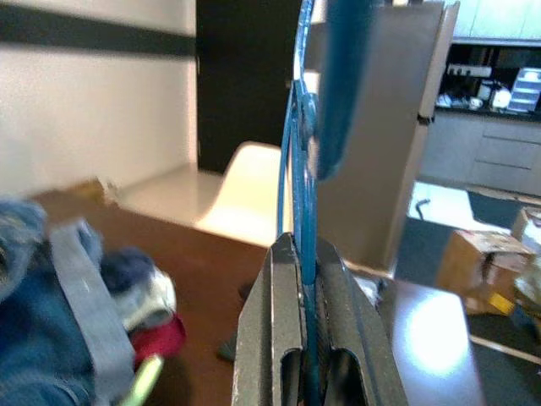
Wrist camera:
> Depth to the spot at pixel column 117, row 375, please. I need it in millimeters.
Approx. 285 millimeters.
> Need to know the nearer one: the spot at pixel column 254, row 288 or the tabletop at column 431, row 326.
The spot at pixel column 254, row 288.
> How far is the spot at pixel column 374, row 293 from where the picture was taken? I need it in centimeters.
Approx. 51.5 centimeters.
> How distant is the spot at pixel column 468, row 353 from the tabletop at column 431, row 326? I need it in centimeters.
Approx. 5.9 centimeters.
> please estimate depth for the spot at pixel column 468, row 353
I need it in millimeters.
Approx. 481 millimeters.
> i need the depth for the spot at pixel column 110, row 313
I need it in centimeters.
Approx. 31.5 centimeters.
